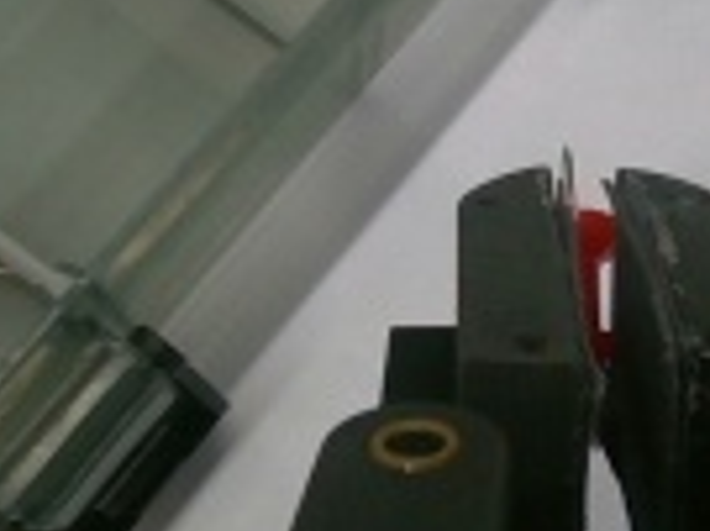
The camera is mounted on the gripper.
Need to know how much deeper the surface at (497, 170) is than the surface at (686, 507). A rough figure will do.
89 mm
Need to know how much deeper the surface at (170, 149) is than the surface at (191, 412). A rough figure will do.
24 mm
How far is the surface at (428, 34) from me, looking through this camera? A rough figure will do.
168 mm
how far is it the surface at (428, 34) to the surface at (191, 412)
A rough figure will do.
67 mm
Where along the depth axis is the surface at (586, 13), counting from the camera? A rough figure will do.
169 mm
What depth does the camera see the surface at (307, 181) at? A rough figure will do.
162 mm
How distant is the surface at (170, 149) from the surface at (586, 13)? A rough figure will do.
65 mm
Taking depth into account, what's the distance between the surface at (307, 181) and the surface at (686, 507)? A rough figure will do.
96 mm
